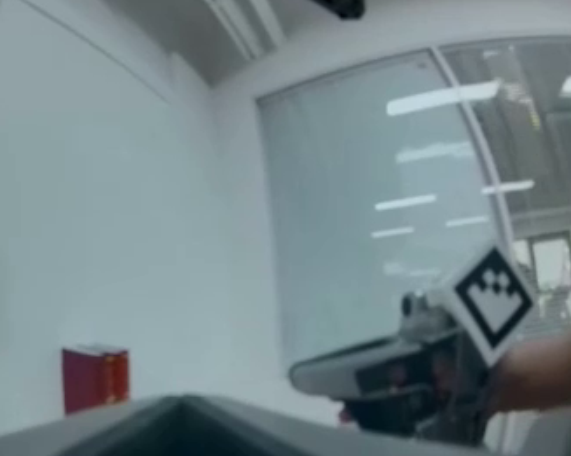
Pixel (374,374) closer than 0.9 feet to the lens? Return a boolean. True
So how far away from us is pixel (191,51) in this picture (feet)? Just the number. 5.3
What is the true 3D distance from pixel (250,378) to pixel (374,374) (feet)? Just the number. 4.0
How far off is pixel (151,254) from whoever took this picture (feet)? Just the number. 2.8
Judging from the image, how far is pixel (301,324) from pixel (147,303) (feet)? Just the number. 2.4
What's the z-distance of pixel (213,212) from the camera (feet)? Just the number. 4.4
